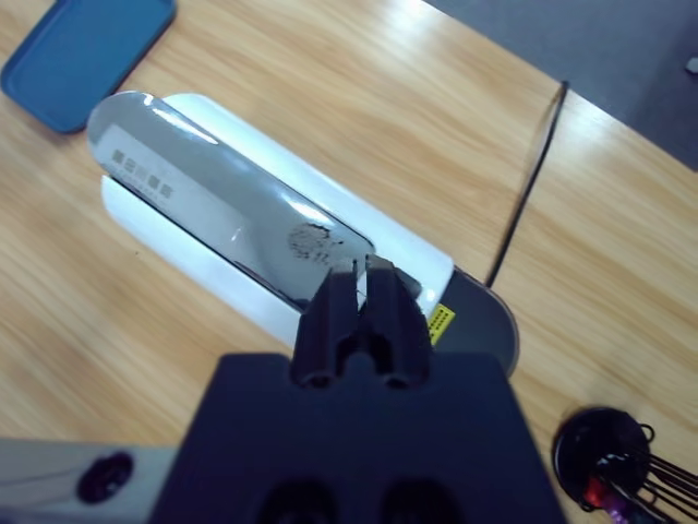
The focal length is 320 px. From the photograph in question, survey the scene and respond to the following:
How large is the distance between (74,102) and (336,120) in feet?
1.12

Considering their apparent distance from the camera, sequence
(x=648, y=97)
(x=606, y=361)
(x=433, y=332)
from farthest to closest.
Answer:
1. (x=648, y=97)
2. (x=606, y=361)
3. (x=433, y=332)

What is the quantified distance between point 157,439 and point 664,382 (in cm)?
58.9

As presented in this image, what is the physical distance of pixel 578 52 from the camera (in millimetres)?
1173

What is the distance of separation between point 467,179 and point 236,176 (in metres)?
0.30

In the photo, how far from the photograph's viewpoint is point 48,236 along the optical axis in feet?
1.30

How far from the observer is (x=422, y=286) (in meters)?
0.16

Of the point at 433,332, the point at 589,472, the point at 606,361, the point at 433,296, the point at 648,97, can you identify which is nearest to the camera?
the point at 433,296

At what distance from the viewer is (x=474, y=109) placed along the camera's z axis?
0.40 m

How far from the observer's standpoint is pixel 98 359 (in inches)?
14.97

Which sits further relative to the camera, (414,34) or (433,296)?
(414,34)

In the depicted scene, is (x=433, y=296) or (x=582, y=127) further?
(x=582, y=127)

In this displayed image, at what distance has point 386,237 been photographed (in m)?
0.17

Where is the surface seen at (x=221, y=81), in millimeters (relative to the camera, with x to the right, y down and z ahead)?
(-174, -249, 410)

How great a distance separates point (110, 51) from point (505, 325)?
0.57 metres

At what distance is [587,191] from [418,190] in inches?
7.98

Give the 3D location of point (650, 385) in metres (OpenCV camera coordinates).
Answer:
(0.337, 0.125, 0.366)

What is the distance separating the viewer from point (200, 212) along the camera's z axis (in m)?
0.17

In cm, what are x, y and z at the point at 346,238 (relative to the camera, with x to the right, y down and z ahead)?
(-0.6, -2.0, 16.3)

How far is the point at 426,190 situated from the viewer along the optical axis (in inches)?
15.40

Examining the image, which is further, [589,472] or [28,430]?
[28,430]

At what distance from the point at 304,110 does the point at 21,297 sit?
42.1 centimetres

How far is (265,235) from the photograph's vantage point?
163 mm
